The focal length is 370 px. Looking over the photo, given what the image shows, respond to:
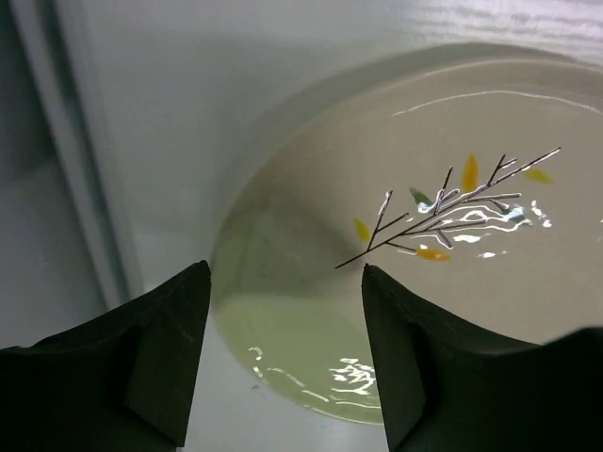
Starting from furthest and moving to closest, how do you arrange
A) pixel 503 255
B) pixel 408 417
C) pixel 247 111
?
1. pixel 503 255
2. pixel 247 111
3. pixel 408 417

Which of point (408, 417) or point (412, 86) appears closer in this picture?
point (408, 417)

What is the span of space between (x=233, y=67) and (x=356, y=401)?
191mm

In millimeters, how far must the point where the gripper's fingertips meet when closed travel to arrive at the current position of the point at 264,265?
20

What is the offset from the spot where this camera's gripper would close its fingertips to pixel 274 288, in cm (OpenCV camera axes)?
(-0.8, 1.1, 2.4)

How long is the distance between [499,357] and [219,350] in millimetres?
182

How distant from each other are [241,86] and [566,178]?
126 millimetres

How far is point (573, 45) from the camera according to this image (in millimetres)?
115

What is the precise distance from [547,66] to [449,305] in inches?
4.32

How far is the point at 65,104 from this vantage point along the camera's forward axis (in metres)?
0.133

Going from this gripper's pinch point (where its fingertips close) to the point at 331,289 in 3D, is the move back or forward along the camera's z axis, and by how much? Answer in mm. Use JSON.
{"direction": "forward", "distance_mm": 26}

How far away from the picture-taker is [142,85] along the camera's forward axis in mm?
125

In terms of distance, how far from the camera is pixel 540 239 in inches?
6.19

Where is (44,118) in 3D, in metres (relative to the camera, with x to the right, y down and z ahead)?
(-0.097, -0.040, 0.137)

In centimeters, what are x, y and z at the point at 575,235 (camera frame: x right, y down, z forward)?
(11.5, 0.4, 15.5)

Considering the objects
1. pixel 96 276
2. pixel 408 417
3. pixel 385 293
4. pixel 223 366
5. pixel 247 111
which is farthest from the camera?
pixel 223 366

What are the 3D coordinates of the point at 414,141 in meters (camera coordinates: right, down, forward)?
(0.040, -0.031, 0.134)

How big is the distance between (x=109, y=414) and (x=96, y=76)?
108 millimetres

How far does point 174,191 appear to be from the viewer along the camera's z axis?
0.487ft

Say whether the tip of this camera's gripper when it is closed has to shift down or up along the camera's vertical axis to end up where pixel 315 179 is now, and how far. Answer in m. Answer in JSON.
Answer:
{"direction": "up", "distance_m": 0.036}

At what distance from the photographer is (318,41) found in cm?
11.6

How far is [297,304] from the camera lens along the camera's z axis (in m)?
0.180

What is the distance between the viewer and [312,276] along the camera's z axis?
170 millimetres

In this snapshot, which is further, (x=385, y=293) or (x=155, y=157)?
(x=155, y=157)

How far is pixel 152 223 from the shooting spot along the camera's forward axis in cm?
15.8

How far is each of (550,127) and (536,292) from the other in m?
0.083

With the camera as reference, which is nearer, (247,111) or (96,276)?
(247,111)
